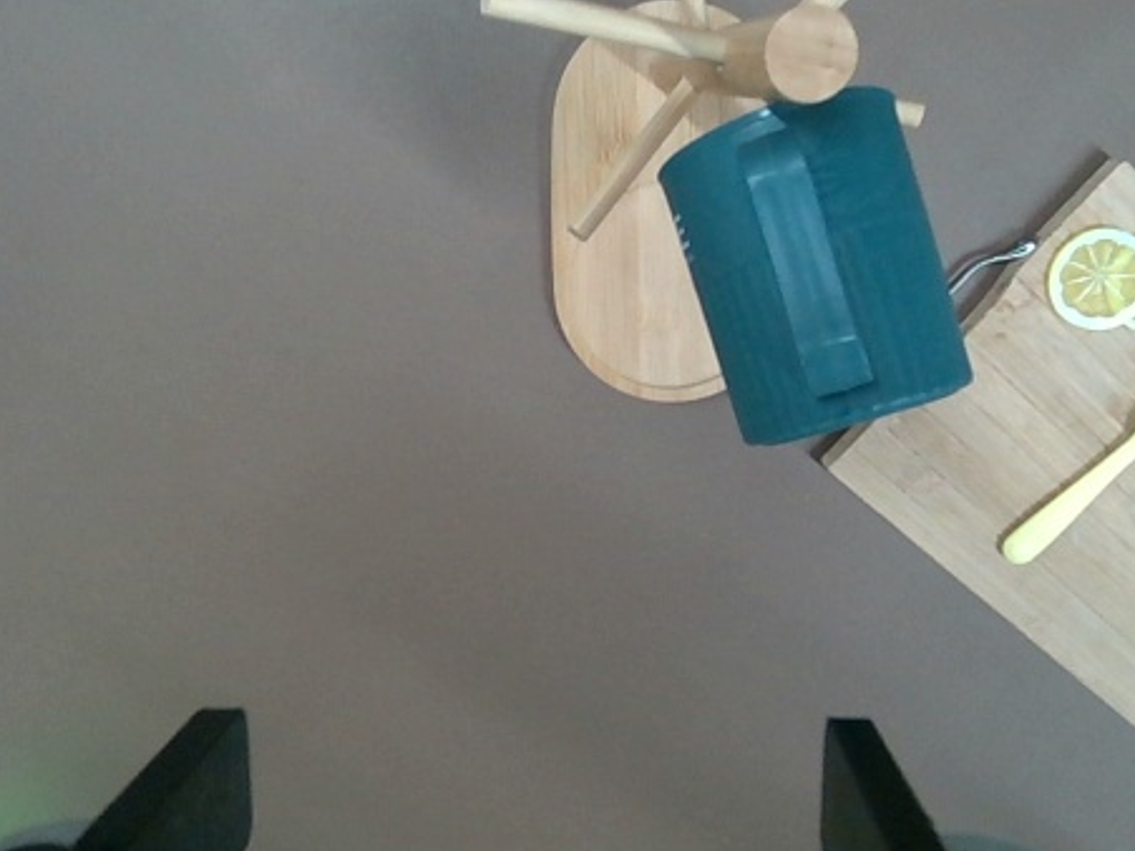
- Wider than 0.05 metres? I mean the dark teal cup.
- yes
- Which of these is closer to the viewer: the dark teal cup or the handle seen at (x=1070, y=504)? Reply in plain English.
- From the camera's viewpoint, the closer of the dark teal cup and the handle seen at (x=1070, y=504) is the dark teal cup.
